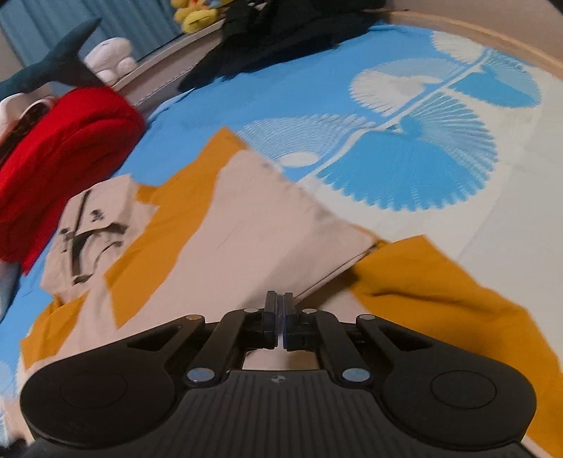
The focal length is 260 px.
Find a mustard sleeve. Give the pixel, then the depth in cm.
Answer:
(440, 299), 16.1 cm

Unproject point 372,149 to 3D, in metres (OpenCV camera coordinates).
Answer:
(0.108, -0.103, 0.285)

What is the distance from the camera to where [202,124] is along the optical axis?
47.4 centimetres

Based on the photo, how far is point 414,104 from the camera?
0.312m

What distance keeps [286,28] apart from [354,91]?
36.9 centimetres

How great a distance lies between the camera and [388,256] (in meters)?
0.182

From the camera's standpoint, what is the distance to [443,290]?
0.159 metres

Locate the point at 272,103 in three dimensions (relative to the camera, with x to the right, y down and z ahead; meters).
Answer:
(-0.015, -0.242, 0.432)

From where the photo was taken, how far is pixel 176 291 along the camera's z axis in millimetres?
225

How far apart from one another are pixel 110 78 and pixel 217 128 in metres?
0.760

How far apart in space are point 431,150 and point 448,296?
0.594ft

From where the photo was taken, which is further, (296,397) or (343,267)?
(343,267)

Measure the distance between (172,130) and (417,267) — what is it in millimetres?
545

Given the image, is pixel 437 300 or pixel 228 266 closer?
pixel 437 300

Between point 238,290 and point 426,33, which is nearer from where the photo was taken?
point 238,290

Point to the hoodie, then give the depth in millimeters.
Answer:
[253, 240], 213 millimeters

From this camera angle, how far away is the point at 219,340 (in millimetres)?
74

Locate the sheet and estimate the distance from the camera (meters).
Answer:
(422,159), 0.253 meters

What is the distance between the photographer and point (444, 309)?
158 millimetres

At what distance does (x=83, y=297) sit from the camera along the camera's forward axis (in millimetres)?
280
